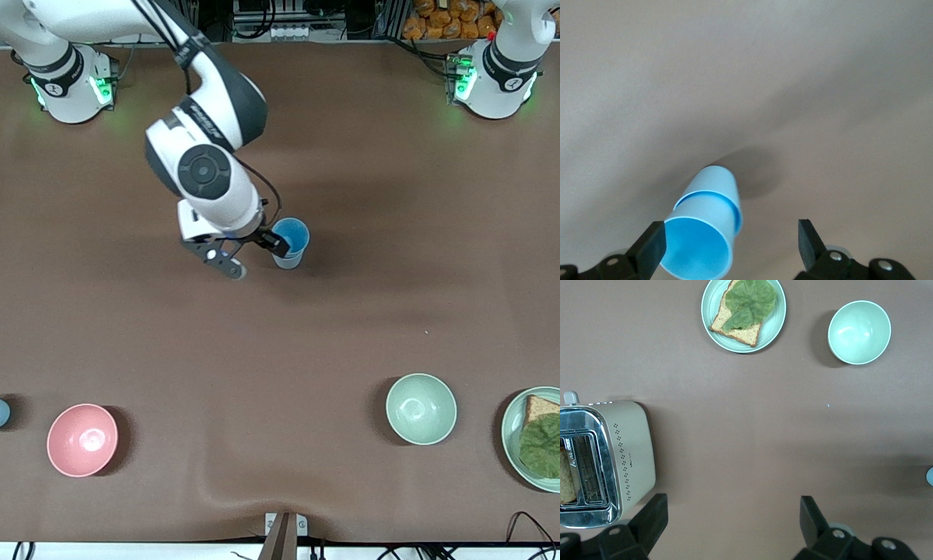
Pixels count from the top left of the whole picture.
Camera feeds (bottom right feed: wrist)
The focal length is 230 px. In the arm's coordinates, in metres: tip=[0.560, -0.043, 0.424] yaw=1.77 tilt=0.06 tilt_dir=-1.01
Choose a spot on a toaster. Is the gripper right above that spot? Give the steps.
Toaster: at (603, 464)
Where the gripper would land: (753, 428)
Gap right in the picture ≈ -0.289 m
Gap up in the picture ≈ -0.045 m
Picture right, in the arm's axes = (cos(yaw), sin(yaw)) = (cos(1.77), sin(1.77)) = (-0.198, 0.980)
Picture up, in the arm's axes = (-sin(yaw), cos(yaw)) = (-0.980, -0.198)
Move = gap right · picture right + gap up · picture up = -0.289 · (-0.198, 0.980) + (-0.045) · (-0.980, -0.198) = (0.101, -0.274) m
New position = tip + move = (0.560, -0.043) + (0.101, -0.274) = (0.661, -0.317) m
Distance to move = √(0.101² + (-0.274)²) = 0.292 m
Lined up (within 0.02 m)? 0.292 ≥ 0.02, so no
